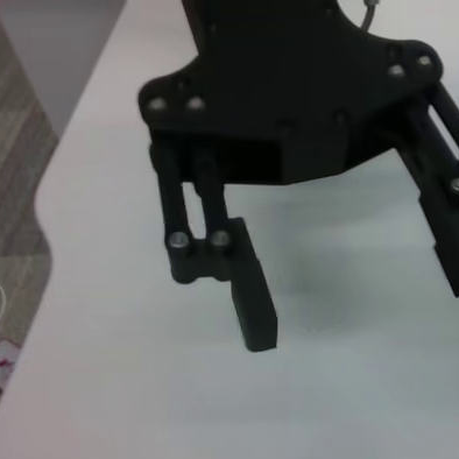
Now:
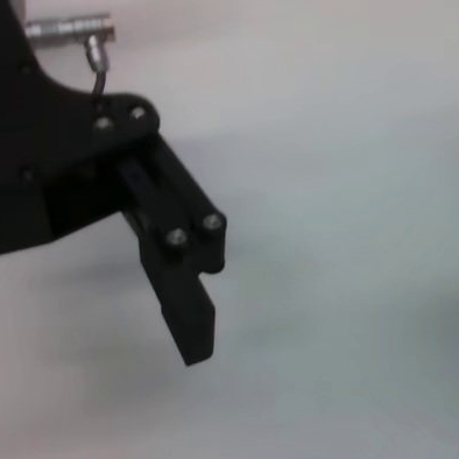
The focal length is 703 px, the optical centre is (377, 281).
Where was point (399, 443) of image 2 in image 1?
out of view
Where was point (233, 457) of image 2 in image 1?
[378, 347]
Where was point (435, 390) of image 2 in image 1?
out of view
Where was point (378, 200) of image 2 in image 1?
out of view
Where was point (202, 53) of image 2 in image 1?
out of view
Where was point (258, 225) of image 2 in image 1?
hidden
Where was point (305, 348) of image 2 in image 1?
hidden
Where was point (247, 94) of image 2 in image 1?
[410, 24]
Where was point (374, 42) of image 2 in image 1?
out of view
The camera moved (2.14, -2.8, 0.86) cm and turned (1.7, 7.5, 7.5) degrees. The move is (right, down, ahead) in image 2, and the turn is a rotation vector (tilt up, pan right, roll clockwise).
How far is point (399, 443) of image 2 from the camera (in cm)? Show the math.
In image 1: out of view, so can't triangulate
Depth by eye ~ 25.3 cm
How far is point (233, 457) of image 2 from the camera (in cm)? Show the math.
In image 1: (378, 347)
Lens distortion: small
With the camera's turn undone = (378, 347) rotated by (-1.7, -7.5, -7.5) degrees = (296, 374)
Parallax in y = 374 - 457 = -83 px
Pixels from centre = 374 - 281 = 93 px
Depth = (focal length * move down - pixels from centre * move ahead) / parallax = (703 * (-2.8) - 93 * 0.86) / (-83) = (-1968.4 - 79.98) / (-83) = -2048.38 / (-83) = 24.7 cm
